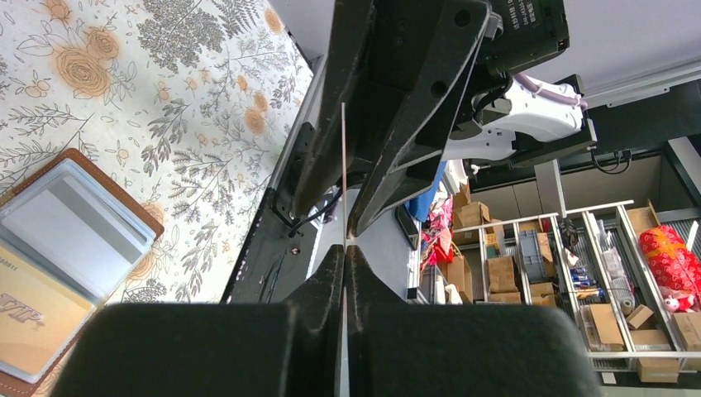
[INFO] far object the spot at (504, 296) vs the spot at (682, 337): The spot at (504, 296).
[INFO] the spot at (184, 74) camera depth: 0.416 metres.
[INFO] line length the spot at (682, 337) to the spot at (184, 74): 3.941 metres.
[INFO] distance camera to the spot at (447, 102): 0.189 metres.
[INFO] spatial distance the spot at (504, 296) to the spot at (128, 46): 3.998 metres.
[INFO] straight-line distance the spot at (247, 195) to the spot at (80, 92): 0.207 metres.
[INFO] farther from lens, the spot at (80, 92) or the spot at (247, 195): The spot at (247, 195).
